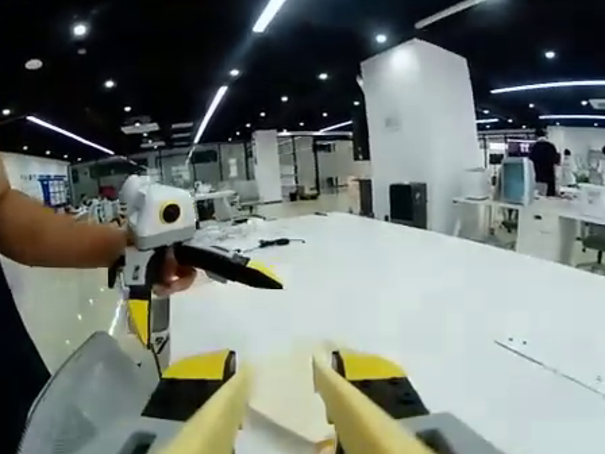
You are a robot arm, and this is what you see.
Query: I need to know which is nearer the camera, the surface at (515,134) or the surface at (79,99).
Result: the surface at (79,99)
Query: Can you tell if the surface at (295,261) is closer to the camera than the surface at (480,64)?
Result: yes
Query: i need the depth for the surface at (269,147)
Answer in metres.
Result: 5.71 metres
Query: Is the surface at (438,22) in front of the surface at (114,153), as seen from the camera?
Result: yes
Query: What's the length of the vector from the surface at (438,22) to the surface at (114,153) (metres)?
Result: 6.67 metres
